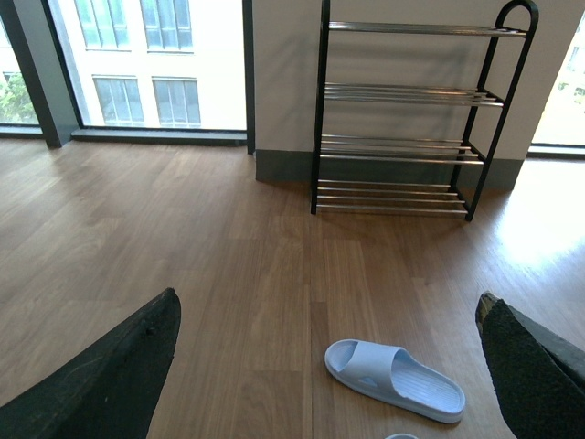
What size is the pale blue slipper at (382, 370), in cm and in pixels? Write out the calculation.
Physical span: about 23.7 cm
Edges: (326, 350), (464, 401)
Span in the image = sqrt((464 - 326)^2 + (401 - 350)^2) = 147 px
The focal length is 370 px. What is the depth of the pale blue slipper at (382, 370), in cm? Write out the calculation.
Distance = focal length * physical span / span in the image = 370 * 23.7 / 147 = 59.7 cm
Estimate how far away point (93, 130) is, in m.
1.710
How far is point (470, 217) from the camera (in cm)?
109.0
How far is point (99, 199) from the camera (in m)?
1.224
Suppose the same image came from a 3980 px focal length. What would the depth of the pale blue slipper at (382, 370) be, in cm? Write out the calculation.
Distance = focal length * physical span / span in the image = 3980 * 23.7 / 147 = 641.7 cm
